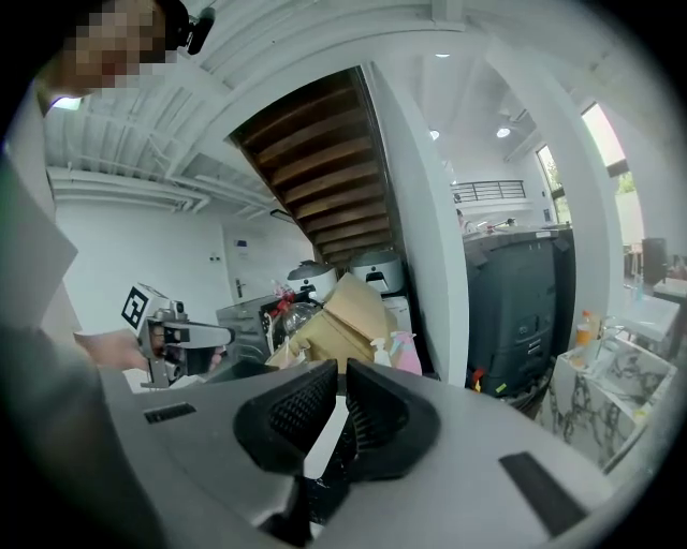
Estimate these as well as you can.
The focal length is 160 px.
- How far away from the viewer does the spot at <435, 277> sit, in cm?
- 86.3 cm
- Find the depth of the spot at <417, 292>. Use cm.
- 176.8 cm
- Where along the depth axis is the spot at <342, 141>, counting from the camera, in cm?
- 135.1 cm
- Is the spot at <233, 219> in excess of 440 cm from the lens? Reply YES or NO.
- NO
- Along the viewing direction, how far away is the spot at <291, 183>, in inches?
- 67.3 in
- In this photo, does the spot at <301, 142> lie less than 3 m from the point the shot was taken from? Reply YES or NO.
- YES
